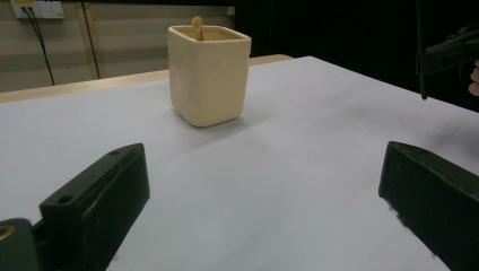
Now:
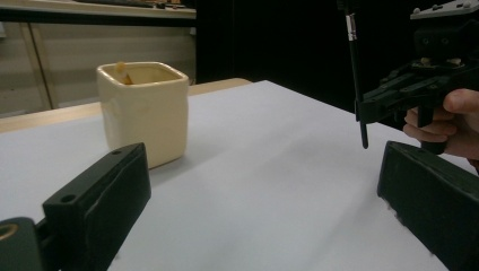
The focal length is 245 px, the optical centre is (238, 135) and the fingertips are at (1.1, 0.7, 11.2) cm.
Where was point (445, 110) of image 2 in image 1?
out of view
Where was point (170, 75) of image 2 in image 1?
[232, 37]
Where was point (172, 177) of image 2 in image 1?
[230, 135]
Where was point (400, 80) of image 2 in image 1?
[468, 35]
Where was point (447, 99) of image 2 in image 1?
out of view
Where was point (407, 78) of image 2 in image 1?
[475, 33]
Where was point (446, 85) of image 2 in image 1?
out of view
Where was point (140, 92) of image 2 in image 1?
[211, 47]
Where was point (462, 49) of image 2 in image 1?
out of view
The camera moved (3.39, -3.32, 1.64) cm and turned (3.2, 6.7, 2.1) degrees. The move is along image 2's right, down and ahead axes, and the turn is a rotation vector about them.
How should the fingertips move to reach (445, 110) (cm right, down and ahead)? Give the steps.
In image 1: out of view, so can't triangulate
Depth by eye: about 25.0 cm
Right of the camera: about 21.3 cm
Down from the camera: about -2.6 cm
Offset = (right, down, depth) - fingertips = (21.3, -2.6, 25.0) - (1.1, 0.7, 11.2) = (20.2, -3.3, 13.8) cm
If I closed now, would that point be between the fingertips? no
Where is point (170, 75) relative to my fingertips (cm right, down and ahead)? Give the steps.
In image 1: (232, 37)
Lens distortion: small
With the camera's turn undone = (232, 37) rotated by (-3.2, -6.7, -2.1) degrees = (200, 52)
Parallax in x = 200 - 170 = 30 px
Pixels from centre = 200 - 238 = -38 px
Depth = (focal length * move right - pixels from centre * move ahead) / parallax = (245 * 3.39 - (-38) * 1.64) / 30 = (830.55 - (-62.32)) / 30 = 892.87 / 30 = 29.8 cm
Right of the camera = (x - centre x) * depth / focal length = (170 - 238) * 29.8 / 245 = -8.3 cm
Down from the camera = (y - centre y) * depth / focal length = (75 - 135) * 29.8 / 245 = -7.3 cm
Offset = (right, down, depth) - fingertips = (-8.3, -7.3, 29.8) - (1.1, 0.7, 11.2) = (-9.4, -8.0, 18.6) cm
If I closed now, would that point be between the fingertips? no
